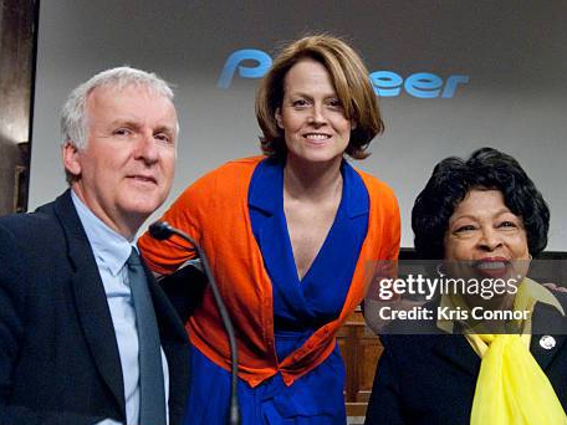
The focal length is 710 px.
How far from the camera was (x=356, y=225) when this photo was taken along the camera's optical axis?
71.4 inches

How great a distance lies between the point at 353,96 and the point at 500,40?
119 inches

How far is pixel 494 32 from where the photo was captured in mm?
4423

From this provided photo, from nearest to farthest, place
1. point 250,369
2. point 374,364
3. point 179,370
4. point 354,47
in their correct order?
point 179,370, point 250,369, point 374,364, point 354,47

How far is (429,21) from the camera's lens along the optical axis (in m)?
4.38

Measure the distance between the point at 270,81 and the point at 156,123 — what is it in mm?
687

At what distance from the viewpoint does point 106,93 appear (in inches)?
49.6

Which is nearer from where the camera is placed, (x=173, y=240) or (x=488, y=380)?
(x=488, y=380)

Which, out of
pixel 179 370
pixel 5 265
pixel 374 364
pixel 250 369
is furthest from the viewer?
pixel 374 364

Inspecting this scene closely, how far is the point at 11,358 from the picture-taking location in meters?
1.01

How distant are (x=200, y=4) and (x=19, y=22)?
3.46ft

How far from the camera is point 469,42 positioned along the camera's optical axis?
4.39 meters

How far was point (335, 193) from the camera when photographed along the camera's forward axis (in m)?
1.87

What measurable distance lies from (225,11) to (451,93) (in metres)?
1.48

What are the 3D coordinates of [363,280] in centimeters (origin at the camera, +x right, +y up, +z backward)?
(21, -17, -182)

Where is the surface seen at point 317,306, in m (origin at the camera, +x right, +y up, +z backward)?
(0.09, -0.23, -1.75)

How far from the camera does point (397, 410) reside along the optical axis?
140cm

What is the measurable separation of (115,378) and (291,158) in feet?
2.99

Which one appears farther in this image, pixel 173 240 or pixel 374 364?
pixel 374 364

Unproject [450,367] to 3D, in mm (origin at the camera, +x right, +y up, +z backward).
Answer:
(335, -310, -1408)

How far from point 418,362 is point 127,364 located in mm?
587

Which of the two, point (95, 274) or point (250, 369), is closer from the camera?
point (95, 274)

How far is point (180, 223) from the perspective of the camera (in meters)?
1.80
